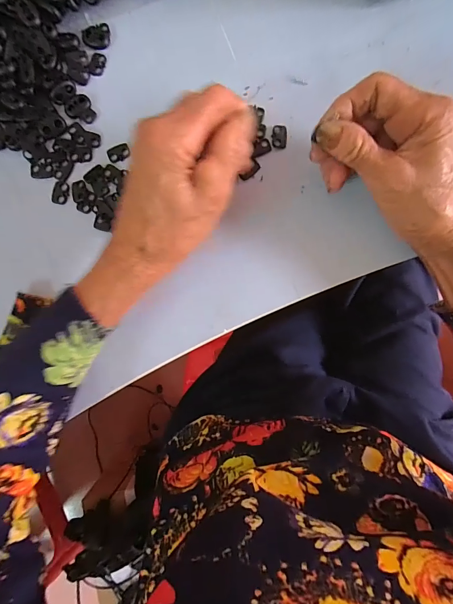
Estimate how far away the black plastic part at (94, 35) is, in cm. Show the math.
Opposite edges: (81, 36), (110, 36)
Physical span ≈ 2.4 cm
Span in the image = 110 - 81 = 29 px
Focal length ≈ 350 px
Depth = focal length × physical span / span in the image = 350 × 2.4 / 29 = 29.0 cm
